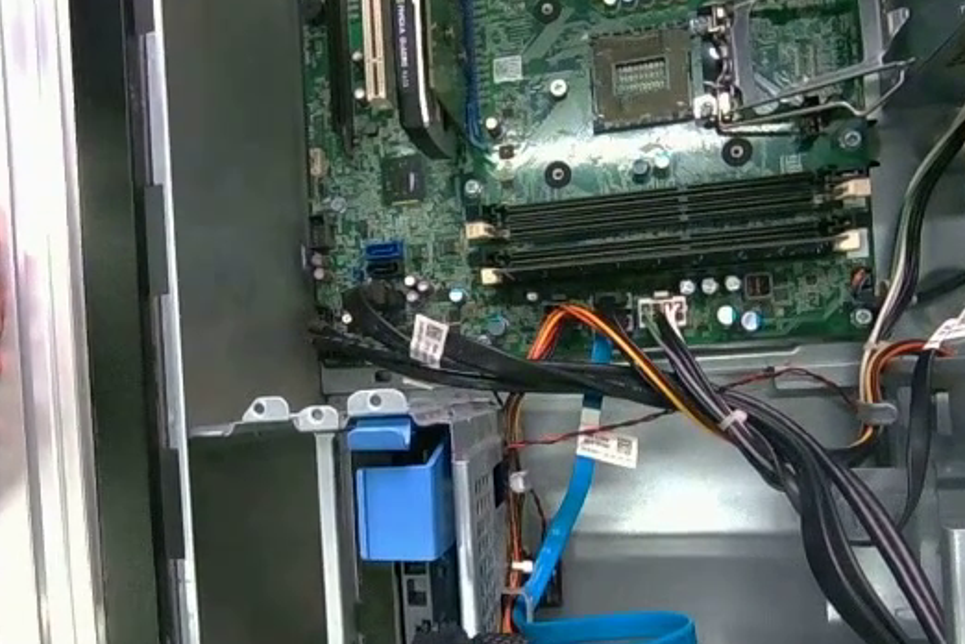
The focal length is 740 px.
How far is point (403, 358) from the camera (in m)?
0.288
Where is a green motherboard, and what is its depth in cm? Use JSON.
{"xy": [566, 174], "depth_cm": 32.8}
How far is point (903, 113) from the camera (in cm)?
30.1
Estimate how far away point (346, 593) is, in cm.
21.4
